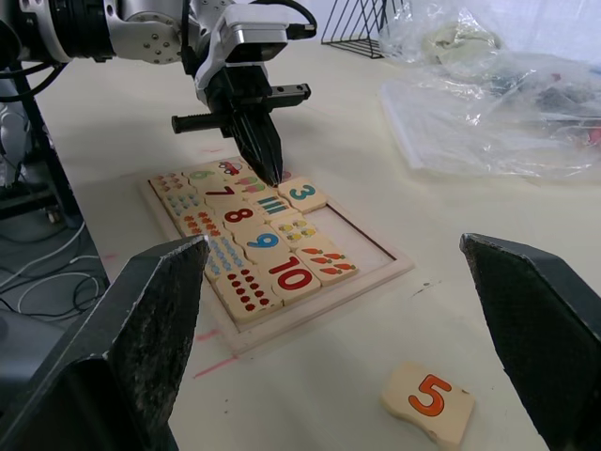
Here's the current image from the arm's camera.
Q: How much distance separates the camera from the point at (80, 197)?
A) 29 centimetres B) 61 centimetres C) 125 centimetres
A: A
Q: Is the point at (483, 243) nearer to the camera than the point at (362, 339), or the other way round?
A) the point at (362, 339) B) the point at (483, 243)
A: B
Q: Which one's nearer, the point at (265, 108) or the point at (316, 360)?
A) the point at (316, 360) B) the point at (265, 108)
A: A
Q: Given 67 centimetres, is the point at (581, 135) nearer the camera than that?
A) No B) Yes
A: B
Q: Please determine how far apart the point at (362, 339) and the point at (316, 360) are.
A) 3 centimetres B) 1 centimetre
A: A
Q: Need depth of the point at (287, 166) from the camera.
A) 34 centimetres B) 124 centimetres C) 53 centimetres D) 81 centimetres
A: A
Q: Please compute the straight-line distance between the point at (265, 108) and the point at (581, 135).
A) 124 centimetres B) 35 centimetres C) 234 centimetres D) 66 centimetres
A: B
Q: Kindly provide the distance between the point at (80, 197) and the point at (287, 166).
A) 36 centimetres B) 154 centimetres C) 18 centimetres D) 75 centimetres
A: C
